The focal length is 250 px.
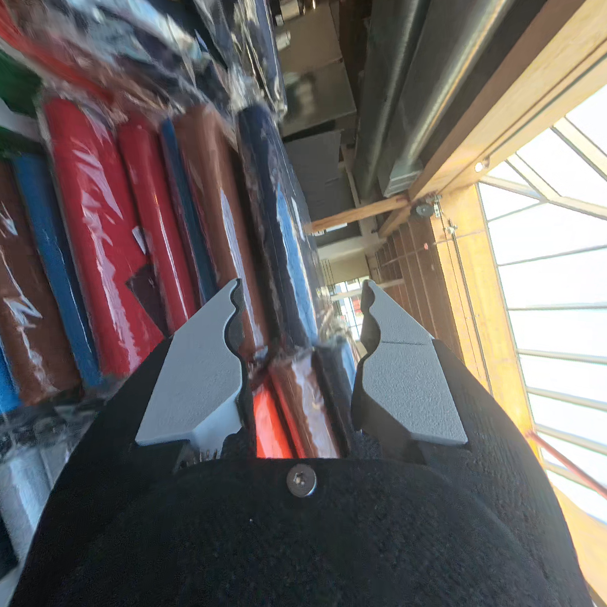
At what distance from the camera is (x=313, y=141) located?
3.42m

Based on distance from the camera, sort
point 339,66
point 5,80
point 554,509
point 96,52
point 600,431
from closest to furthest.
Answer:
point 554,509
point 96,52
point 5,80
point 339,66
point 600,431

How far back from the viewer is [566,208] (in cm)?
370.0

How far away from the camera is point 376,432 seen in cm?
7.1

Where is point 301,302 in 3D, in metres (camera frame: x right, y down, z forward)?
(-0.002, -0.001, 0.269)

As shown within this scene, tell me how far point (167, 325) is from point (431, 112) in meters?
3.53

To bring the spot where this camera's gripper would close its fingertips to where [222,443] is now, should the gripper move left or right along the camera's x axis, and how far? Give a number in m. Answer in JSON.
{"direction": "left", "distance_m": 0.021}

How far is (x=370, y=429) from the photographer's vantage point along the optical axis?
7.2 cm

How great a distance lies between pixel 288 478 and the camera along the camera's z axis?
0.05 metres

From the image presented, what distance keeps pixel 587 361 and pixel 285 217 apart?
575.5 cm

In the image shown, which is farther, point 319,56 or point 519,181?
point 519,181

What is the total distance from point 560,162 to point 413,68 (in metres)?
2.52

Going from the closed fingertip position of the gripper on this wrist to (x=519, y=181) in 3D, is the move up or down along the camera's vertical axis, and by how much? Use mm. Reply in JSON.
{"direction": "up", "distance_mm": 1956}

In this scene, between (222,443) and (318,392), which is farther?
(318,392)

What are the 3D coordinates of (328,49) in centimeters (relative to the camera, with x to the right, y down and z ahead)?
(31.8, -320.6, 321.8)

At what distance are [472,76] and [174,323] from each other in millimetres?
3362

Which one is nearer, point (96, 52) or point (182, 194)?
point (96, 52)

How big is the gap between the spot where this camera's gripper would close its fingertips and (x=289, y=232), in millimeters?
132

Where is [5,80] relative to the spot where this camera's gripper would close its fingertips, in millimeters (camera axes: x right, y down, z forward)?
(-274, -192, 81)

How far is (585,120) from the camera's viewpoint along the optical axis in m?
2.89

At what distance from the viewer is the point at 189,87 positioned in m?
0.25

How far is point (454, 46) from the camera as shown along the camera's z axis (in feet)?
6.70

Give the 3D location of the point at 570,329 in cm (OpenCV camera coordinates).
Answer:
(426.0, 42.1, 406.4)

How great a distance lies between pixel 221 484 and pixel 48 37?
0.929 feet

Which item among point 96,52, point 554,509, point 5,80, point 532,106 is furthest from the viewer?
point 532,106

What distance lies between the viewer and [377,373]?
78mm

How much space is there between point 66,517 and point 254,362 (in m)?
0.22
